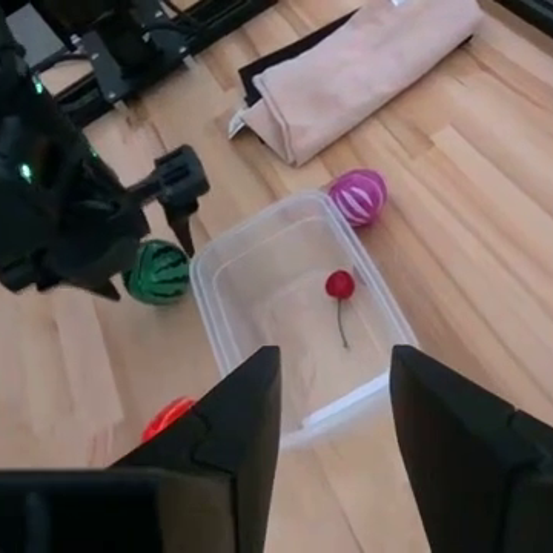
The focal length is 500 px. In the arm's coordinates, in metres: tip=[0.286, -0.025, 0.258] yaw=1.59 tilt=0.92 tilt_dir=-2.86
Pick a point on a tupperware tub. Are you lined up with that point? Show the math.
Tupperware tub: pixel (260, 269)
Going straight down, the gripper lands at: (447, 498)
Offset right in the picture ≈ -0.124 m
Offset up in the picture ≈ 0.178 m
Picture right, in the arm's axes = (cos(yaw), sin(yaw)) = (cos(1.59), sin(1.59)) = (-0.019, 1.000)
Picture up, in the arm's axes = (-sin(yaw), cos(yaw)) = (-1.000, -0.019)
Move = offset right × picture right + offset up × picture up = -0.124 × (-0.019, 1.000) + 0.178 × (-1.000, -0.019) = (-0.176, -0.127) m
Target = tip + move = (0.286, -0.025) + (-0.176, -0.127) = (0.110, -0.152) m
Length of the move = √((-0.176)² + (-0.127)²) = 0.217 m
Lined up (within 0.02 m)? 0.217 ≥ 0.02, so no
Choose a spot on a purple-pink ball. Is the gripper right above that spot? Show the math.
Purple-pink ball: pixel (358, 192)
Going straight down, the gripper lands at: (447, 498)
Offset right in the picture ≈ -0.035 m
Offset up in the picture ≈ 0.232 m
Picture right, in the arm's axes = (cos(yaw), sin(yaw)) = (cos(1.59), sin(1.59)) = (-0.019, 1.000)
Picture up, in the arm's axes = (-sin(yaw), cos(yaw)) = (-1.000, -0.019)
Move = offset right × picture right + offset up × picture up = -0.035 × (-0.019, 1.000) + 0.232 × (-1.000, -0.019) = (-0.231, -0.039) m
Target = tip + move = (0.286, -0.025) + (-0.231, -0.039) = (0.055, -0.064) m
Length of the move = √((-0.231)² + (-0.039)²) = 0.234 m
Lined up (within 0.02 m)? 0.234 ≥ 0.02, so no
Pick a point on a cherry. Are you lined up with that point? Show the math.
Cherry: pixel (338, 286)
Going straight down, the gripper lands at: (447, 498)
Offset right in the picture ≈ -0.063 m
Offset up in the picture ≈ 0.163 m
Picture right, in the arm's axes = (cos(yaw), sin(yaw)) = (cos(1.59), sin(1.59)) = (-0.019, 1.000)
Picture up, in the arm's axes = (-sin(yaw), cos(yaw)) = (-1.000, -0.019)
Move = offset right × picture right + offset up × picture up = -0.063 × (-0.019, 1.000) + 0.163 × (-1.000, -0.019) = (-0.162, -0.066) m
Target = tip + move = (0.286, -0.025) + (-0.162, -0.066) = (0.124, -0.091) m
Length of the move = √((-0.162)² + (-0.066)²) = 0.175 m
Lined up (within 0.02 m)? 0.175 ≥ 0.02, so no
